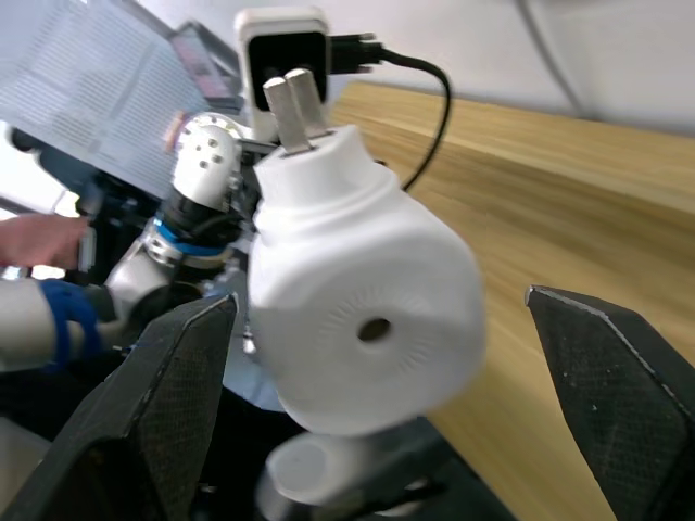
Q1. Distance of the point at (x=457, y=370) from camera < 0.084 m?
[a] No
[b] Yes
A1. a

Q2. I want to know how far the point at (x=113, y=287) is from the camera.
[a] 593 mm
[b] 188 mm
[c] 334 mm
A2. c

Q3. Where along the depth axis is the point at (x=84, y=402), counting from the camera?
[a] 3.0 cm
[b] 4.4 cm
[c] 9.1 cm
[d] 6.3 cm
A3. d

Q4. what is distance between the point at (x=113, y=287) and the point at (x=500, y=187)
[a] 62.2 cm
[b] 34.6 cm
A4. b

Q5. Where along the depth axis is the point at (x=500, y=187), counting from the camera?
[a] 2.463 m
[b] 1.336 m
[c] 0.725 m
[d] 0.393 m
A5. d

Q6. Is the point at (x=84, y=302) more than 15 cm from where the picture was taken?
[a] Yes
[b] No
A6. a

